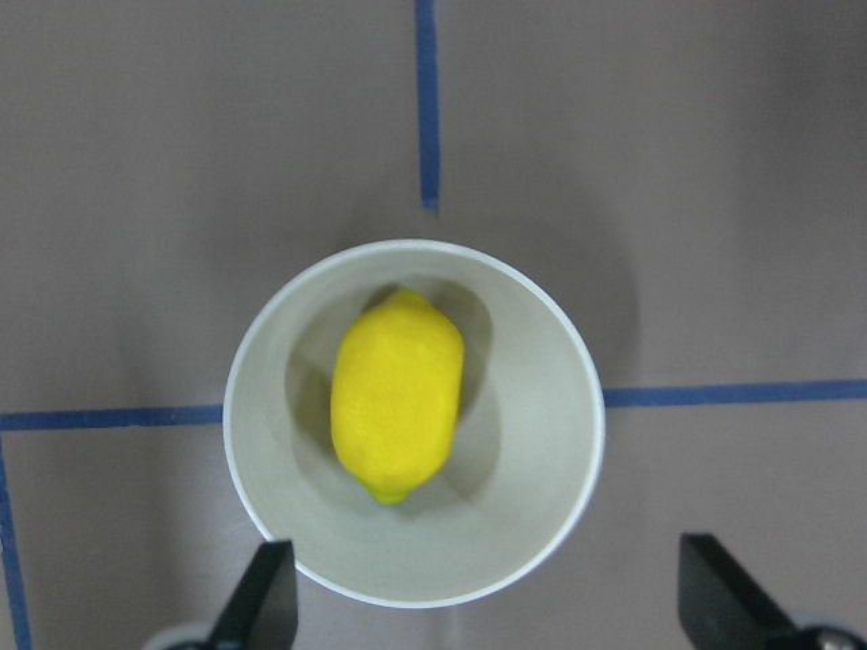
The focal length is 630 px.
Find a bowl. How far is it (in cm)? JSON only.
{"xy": [510, 493], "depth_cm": 30.0}
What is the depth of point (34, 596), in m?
0.349
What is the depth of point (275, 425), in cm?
28.2
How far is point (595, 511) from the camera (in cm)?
32.4
